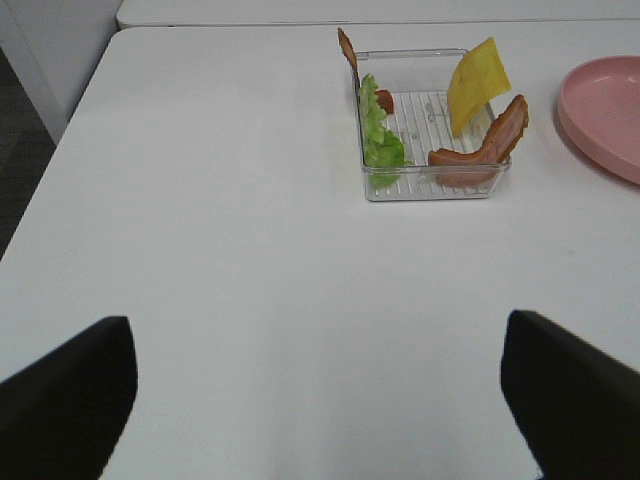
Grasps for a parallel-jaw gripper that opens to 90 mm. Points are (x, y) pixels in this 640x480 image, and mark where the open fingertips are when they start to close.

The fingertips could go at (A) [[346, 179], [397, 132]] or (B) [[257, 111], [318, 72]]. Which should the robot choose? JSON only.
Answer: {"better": "A", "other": "misses"}

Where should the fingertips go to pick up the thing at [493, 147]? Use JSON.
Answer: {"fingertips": [[344, 179], [412, 142]]}

